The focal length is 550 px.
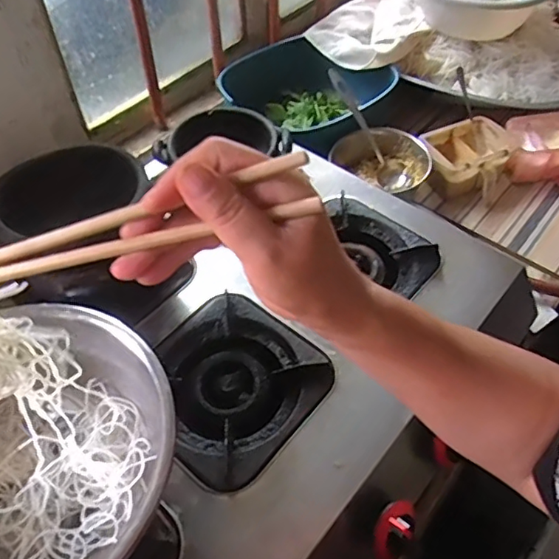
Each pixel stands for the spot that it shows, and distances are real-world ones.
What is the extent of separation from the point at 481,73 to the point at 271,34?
0.420 meters

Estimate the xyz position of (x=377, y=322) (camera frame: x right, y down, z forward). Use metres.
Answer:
(0.054, 0.023, 0.300)

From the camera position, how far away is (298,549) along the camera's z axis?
709 mm

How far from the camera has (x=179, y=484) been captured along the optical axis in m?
0.531

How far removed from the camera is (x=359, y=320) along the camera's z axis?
0.968 ft

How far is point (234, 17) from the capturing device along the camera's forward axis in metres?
1.039

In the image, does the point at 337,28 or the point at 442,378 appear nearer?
the point at 442,378

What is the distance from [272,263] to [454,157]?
743 millimetres

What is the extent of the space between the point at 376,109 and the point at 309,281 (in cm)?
85.4

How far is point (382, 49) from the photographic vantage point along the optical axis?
98.1 cm

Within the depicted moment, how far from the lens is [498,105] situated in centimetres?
94.4

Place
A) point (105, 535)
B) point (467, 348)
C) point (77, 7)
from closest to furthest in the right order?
point (467, 348) → point (105, 535) → point (77, 7)

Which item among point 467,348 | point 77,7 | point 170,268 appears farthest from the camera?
point 77,7

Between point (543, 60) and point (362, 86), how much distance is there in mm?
335

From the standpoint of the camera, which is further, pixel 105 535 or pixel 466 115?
pixel 466 115

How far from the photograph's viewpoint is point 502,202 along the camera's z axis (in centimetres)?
88.7

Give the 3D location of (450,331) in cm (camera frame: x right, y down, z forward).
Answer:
(10.6, 3.2, 33.6)

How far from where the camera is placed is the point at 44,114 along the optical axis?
738 millimetres

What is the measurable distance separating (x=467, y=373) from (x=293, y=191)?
16.1 centimetres

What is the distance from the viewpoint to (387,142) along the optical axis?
0.919 m

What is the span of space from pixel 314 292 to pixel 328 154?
2.131 ft

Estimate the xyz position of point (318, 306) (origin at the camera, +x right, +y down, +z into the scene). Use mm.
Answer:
(20, 13, 279)

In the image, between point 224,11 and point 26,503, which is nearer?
point 26,503
